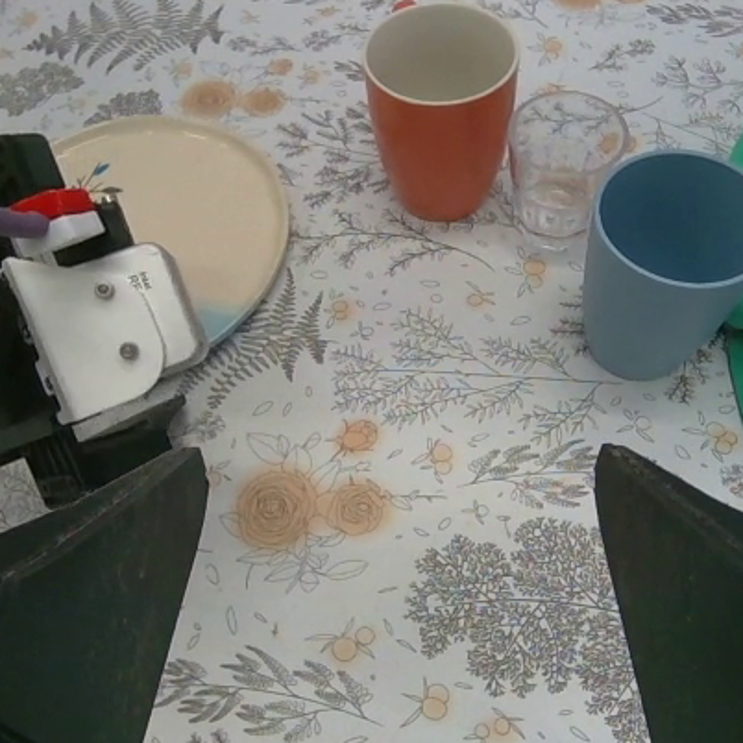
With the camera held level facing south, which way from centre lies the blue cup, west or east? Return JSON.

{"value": "west"}

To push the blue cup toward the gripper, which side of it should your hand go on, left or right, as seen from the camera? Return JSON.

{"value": "right"}

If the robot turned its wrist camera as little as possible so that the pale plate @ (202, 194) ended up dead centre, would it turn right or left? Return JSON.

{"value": "left"}

